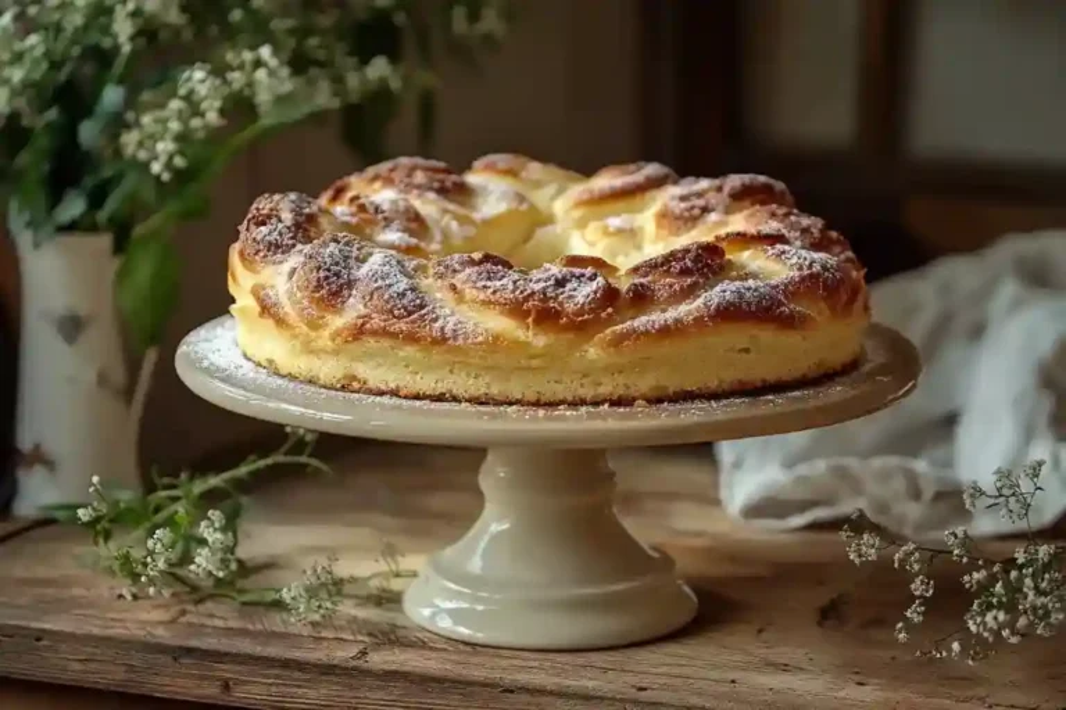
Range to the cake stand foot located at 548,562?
0.935 m
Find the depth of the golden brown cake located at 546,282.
0.861 m
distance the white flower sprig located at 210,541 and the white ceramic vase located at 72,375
0.159 m
